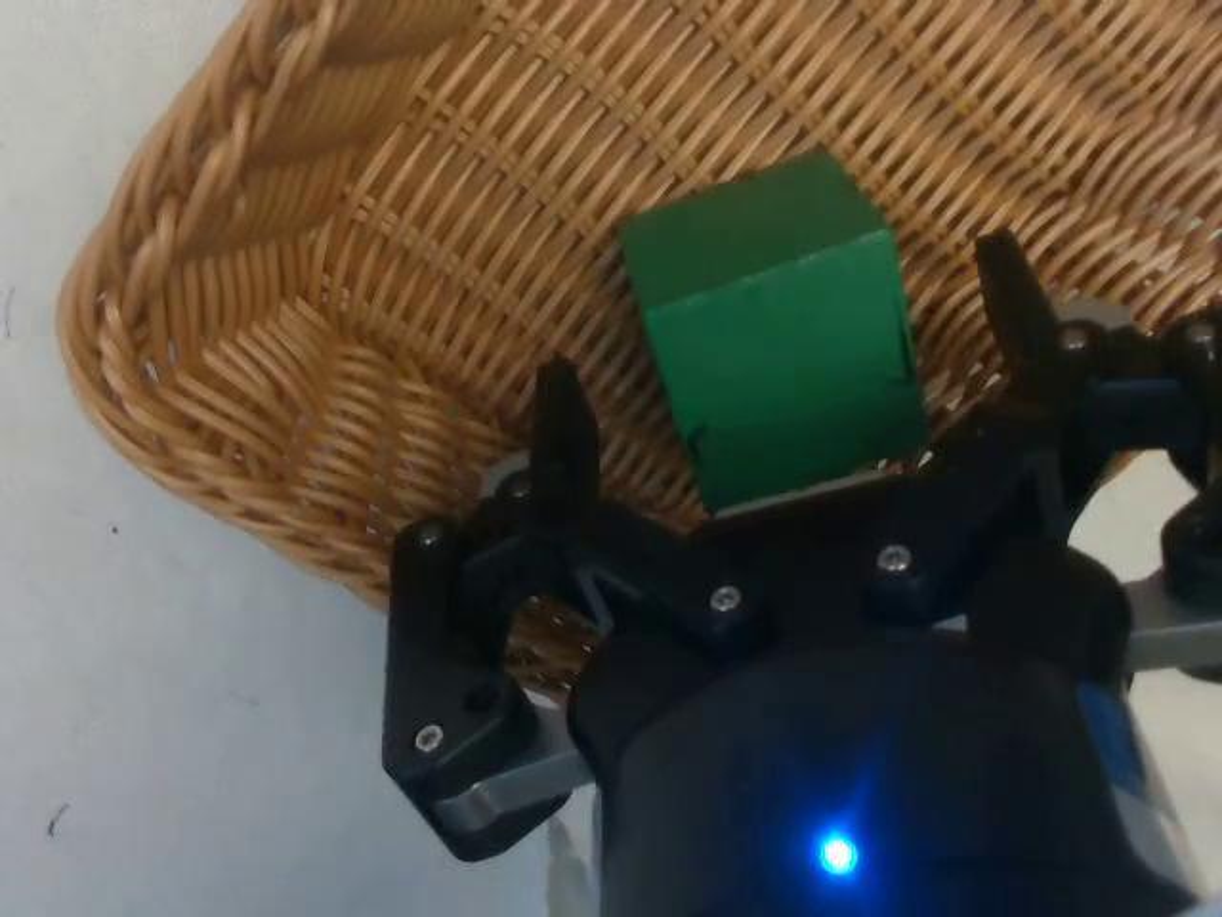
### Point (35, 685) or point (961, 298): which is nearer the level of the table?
point (35, 685)

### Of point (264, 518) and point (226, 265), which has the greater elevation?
point (264, 518)

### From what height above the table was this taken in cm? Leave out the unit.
26.4

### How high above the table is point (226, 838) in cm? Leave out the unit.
0.0

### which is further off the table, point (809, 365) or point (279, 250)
point (809, 365)

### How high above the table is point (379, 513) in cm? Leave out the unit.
5.2

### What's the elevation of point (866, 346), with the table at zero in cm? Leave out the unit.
6.8

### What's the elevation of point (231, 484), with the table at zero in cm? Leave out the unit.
6.5

